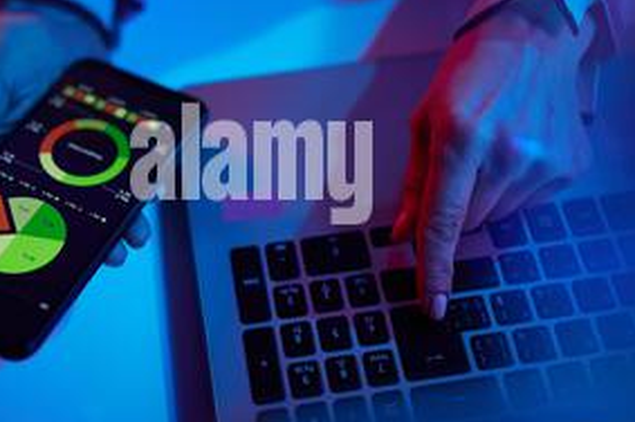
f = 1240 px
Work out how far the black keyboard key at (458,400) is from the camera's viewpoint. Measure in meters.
0.520

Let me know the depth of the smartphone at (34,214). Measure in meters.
0.560

